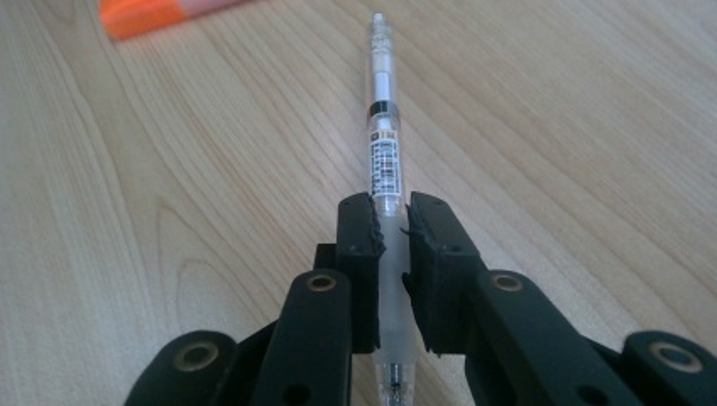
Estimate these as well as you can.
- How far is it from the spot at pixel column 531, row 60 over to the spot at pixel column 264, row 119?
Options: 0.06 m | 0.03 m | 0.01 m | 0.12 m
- 0.12 m
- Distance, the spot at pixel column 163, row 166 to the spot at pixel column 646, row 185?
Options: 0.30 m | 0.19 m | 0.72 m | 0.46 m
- 0.19 m
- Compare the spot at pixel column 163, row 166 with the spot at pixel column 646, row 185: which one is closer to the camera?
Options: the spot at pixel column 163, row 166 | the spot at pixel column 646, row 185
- the spot at pixel column 646, row 185
